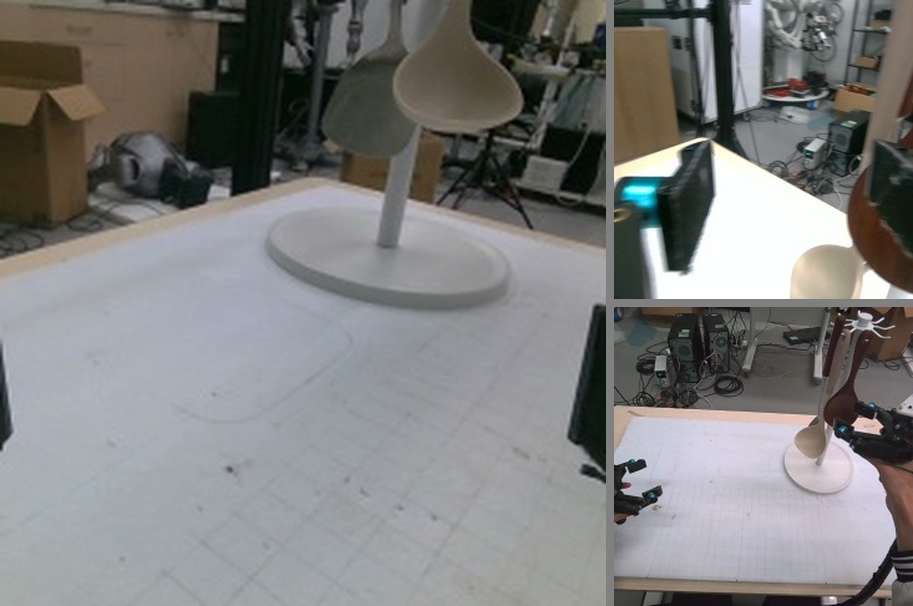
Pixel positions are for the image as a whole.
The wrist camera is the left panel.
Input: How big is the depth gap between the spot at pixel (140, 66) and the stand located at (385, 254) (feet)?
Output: 8.1
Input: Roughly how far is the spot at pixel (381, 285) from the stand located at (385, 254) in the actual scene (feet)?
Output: 0.2
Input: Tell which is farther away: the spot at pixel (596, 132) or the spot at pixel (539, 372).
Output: spot at pixel (596, 132)
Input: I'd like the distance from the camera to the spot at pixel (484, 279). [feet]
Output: 1.6
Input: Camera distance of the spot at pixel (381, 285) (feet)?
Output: 1.5
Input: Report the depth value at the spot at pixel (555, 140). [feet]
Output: 11.7
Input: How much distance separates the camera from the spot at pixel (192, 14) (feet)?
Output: 10.3
